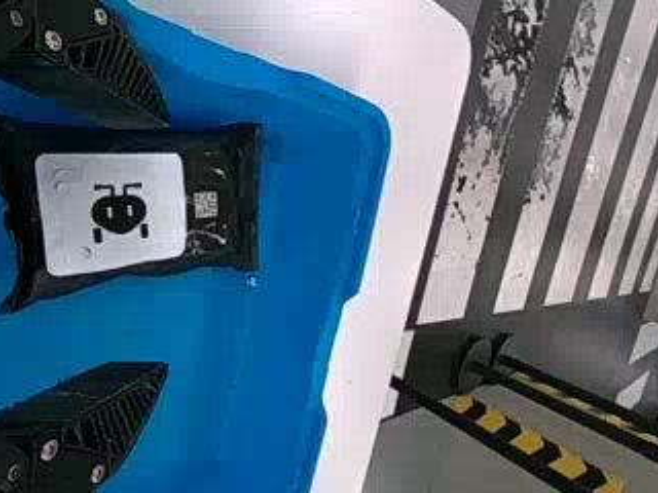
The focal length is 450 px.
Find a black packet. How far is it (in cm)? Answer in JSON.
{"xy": [218, 153], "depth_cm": 24.7}
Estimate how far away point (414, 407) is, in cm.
212.0
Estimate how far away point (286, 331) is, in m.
0.306
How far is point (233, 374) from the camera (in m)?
0.332
